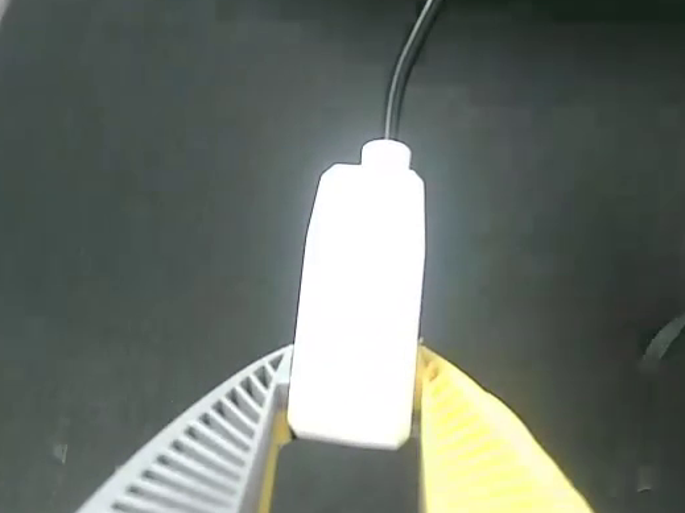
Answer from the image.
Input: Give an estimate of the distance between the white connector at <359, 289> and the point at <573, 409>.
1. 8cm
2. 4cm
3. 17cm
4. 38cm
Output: 3
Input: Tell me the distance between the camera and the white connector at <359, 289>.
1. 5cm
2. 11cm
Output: 2
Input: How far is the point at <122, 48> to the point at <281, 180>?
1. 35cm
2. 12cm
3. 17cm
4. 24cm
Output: 2
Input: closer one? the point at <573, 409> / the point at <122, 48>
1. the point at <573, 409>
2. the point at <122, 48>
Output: 1
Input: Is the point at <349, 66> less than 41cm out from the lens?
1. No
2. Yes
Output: 2
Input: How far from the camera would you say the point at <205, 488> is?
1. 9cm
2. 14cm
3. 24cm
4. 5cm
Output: 1
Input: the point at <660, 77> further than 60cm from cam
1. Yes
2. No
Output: 2
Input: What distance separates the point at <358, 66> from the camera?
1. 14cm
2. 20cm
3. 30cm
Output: 3
